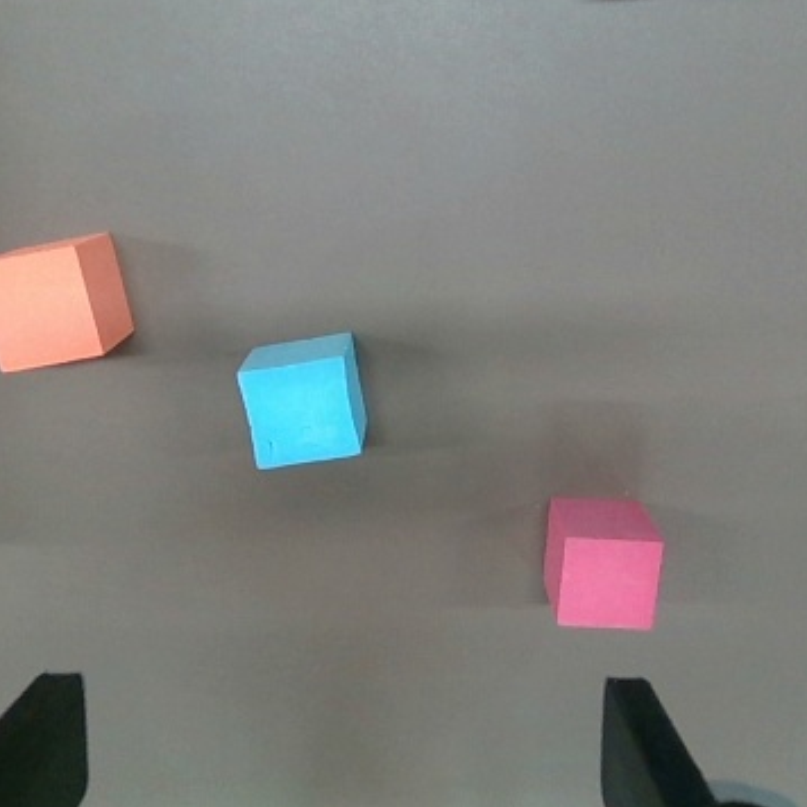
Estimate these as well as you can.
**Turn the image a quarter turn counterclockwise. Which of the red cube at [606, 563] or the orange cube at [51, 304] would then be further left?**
the orange cube

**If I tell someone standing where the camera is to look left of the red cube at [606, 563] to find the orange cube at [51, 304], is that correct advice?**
yes

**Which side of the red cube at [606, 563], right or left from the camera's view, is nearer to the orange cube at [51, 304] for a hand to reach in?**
left

